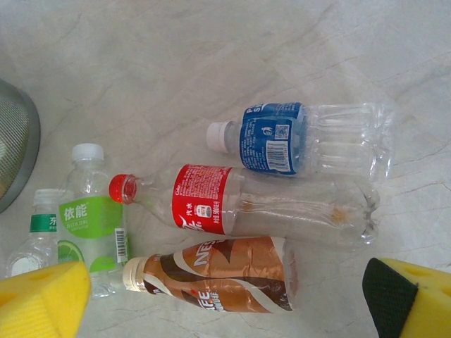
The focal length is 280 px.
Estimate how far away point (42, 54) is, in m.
0.41
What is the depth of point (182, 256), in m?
0.24
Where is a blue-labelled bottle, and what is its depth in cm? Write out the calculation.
Location: (285, 139)
Endpoints: (299, 173), (300, 102)
Size in pixels = sqrt((300 - 299)^2 + (173 - 102)^2) = 71 px
True size: about 6.1 cm
Distance from the camera = focal length * true size / size in pixels = 280 * 6.1 / 71 = 24.1 cm
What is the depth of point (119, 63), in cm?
36.7
